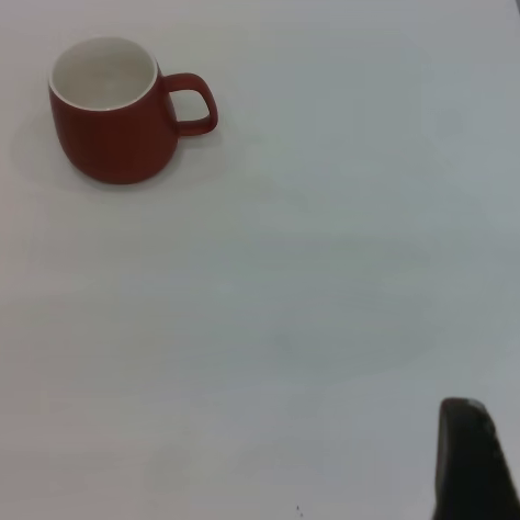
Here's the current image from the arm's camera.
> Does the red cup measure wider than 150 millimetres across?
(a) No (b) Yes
(a)
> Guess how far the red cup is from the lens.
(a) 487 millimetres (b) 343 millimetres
(a)
